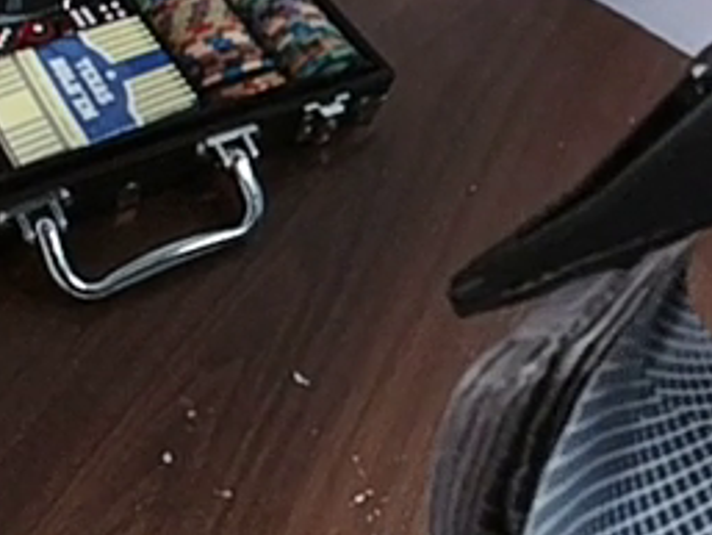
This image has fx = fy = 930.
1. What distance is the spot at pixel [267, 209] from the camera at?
~42.9 centimetres
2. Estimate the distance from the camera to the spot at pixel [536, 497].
~11.2 centimetres
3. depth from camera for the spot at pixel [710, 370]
~15.4 centimetres
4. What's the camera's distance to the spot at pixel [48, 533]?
~31.4 centimetres
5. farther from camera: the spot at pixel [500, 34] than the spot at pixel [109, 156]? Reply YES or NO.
YES
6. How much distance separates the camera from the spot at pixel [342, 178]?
~45.5 centimetres
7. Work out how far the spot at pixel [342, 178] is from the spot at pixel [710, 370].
~31.4 centimetres
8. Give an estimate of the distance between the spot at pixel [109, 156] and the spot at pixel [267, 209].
~8.2 centimetres
